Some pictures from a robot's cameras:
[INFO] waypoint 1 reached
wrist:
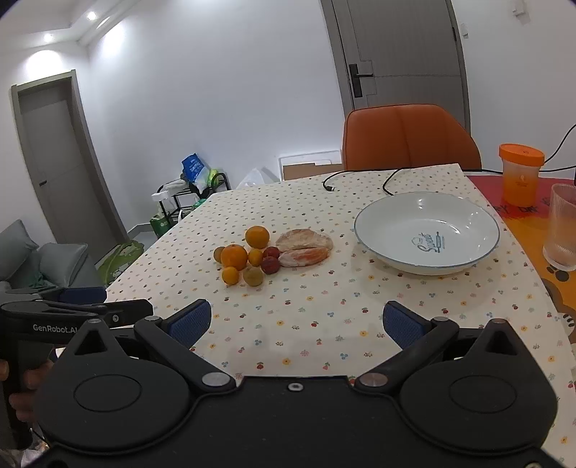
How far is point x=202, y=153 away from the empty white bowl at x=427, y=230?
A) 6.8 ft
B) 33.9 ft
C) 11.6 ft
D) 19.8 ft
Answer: A
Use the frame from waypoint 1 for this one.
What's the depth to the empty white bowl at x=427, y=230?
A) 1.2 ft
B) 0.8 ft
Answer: A
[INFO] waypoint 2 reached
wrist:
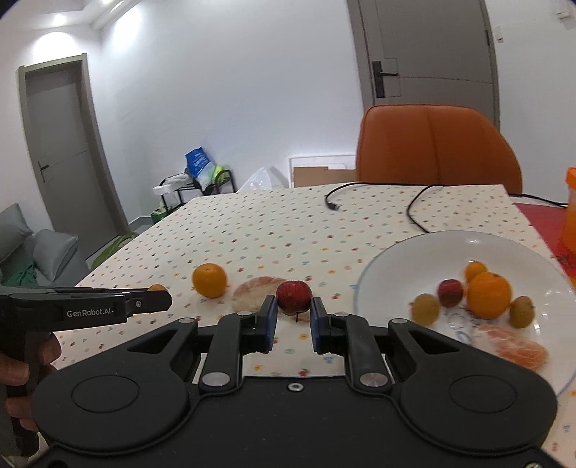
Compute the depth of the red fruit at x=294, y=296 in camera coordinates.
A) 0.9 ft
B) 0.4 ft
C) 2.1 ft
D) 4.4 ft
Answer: B
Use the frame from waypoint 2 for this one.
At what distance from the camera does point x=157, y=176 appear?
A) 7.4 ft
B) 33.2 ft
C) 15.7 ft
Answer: A
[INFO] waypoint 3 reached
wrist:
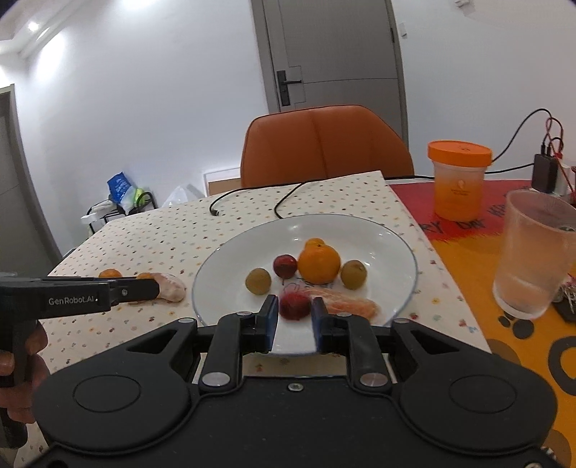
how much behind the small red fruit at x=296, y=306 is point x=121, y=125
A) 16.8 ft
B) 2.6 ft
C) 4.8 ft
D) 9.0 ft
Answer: C
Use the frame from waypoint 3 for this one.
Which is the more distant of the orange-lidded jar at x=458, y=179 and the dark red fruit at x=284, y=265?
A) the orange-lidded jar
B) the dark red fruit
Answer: A
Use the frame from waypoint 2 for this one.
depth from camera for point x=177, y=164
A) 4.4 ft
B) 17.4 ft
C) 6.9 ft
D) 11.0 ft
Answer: C
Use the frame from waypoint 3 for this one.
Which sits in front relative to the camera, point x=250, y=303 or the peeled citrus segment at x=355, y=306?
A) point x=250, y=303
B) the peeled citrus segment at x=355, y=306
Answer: B
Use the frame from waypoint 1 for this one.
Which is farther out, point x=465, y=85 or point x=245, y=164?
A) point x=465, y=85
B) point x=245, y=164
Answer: B
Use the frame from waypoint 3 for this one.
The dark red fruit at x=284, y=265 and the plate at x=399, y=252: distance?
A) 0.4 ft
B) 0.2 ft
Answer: A
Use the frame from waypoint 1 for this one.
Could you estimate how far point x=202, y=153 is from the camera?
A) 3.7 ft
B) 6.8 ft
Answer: B
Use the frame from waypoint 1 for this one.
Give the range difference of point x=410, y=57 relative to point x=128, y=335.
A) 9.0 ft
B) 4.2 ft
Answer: B
